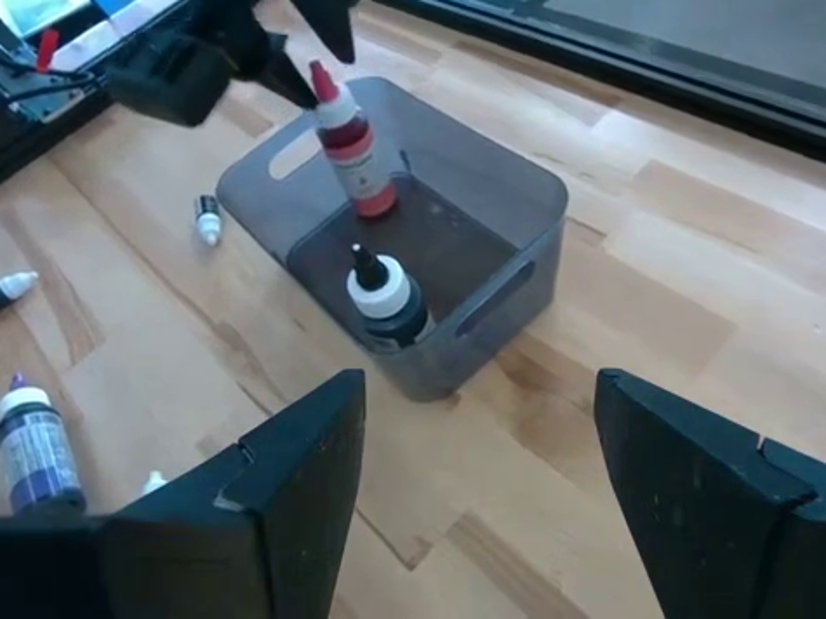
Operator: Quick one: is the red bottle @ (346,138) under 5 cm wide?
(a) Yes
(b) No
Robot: a
